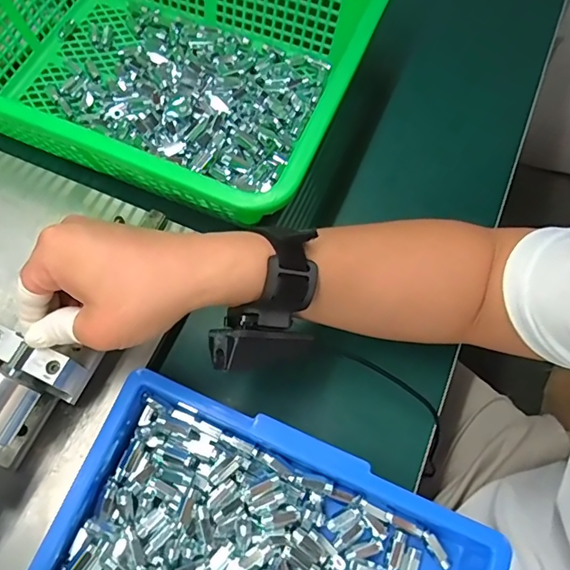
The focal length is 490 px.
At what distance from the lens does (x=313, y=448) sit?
0.352 metres

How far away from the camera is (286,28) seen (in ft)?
1.775

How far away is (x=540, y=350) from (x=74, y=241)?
11.76 inches

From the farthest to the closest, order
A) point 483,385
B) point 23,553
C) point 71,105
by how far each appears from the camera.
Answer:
point 483,385
point 71,105
point 23,553

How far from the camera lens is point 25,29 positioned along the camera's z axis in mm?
519

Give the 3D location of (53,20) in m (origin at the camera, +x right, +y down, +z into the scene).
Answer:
(-0.271, -0.310, 0.549)

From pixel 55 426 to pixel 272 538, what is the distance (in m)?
0.185

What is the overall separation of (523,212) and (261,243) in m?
1.405

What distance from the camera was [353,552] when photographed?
1.158 feet

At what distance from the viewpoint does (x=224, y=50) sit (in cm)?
54.3

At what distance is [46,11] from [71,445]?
48.6 cm

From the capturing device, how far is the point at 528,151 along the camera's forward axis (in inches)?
53.08

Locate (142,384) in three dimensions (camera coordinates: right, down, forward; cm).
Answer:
(-11.0, 7.6, 36.4)

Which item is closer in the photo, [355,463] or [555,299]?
[555,299]

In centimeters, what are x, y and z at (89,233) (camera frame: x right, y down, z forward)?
(-11.2, -2.9, 27.1)

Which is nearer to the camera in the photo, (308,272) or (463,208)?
(308,272)

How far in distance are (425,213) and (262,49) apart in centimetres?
91.1

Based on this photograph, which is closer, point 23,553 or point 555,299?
point 555,299

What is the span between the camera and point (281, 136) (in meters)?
0.502

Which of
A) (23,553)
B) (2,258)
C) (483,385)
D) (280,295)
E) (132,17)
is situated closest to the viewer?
(280,295)

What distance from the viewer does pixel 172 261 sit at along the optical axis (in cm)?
27.4

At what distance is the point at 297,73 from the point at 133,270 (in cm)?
36.6

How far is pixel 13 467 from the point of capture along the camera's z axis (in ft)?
1.134
